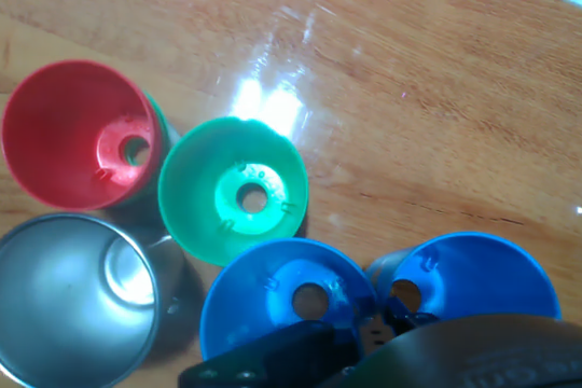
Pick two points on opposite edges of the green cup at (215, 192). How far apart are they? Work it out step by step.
Real span ≈ 8.7 cm
Opposite edges: (162, 216), (300, 156)
Apparent span = sqrt((300 - 162)^2 + (216 - 156)^2) = 150 px
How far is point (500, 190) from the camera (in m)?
0.378
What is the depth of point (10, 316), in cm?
25.8
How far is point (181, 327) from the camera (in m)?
0.372
